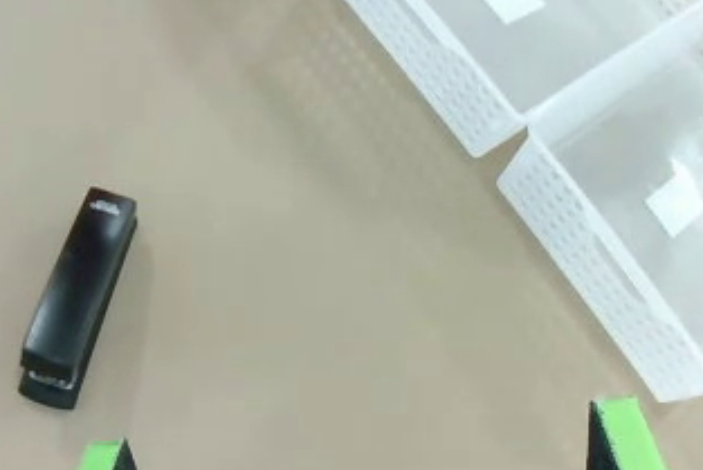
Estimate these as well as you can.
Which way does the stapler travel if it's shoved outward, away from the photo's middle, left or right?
left
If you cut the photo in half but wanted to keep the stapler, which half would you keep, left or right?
left
